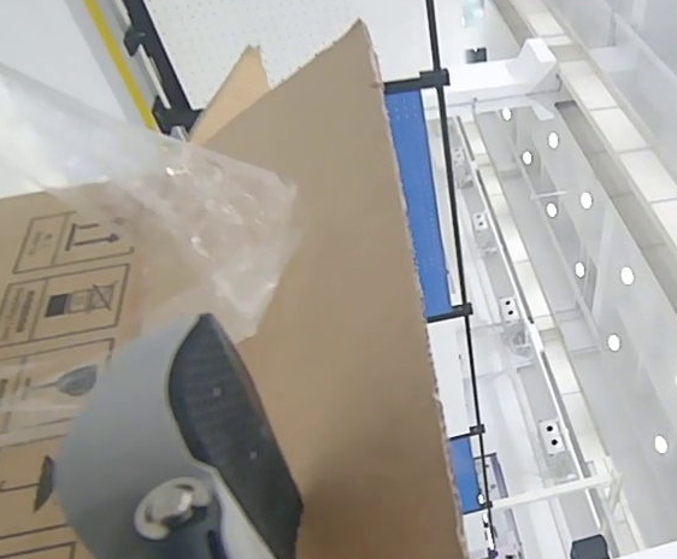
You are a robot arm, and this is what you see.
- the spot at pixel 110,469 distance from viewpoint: 0.09 m
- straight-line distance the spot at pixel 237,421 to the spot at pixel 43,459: 0.13 m
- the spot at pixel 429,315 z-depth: 3.34 m
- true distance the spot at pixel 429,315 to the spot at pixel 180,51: 1.76 m
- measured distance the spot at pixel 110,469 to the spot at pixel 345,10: 2.44 m
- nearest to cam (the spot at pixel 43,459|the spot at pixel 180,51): the spot at pixel 43,459
